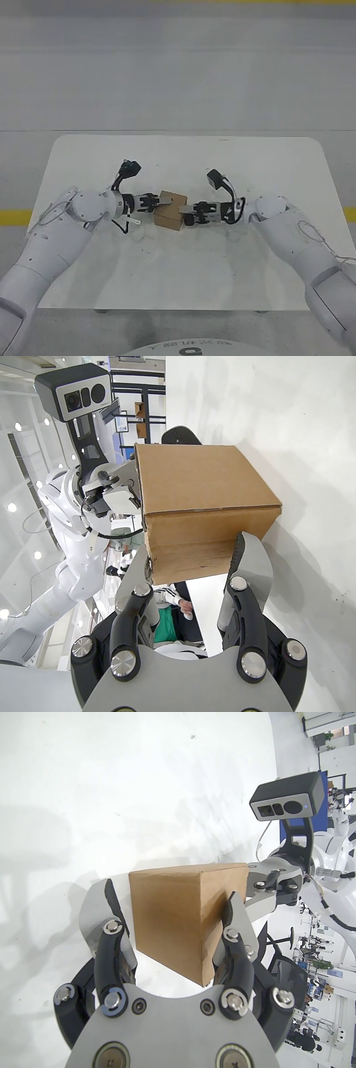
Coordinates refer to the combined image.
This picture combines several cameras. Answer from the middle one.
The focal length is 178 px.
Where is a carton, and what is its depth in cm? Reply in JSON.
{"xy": [207, 482], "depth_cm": 10.2}
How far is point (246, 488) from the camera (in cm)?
10.6
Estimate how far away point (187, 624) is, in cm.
121.4
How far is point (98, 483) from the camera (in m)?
0.184
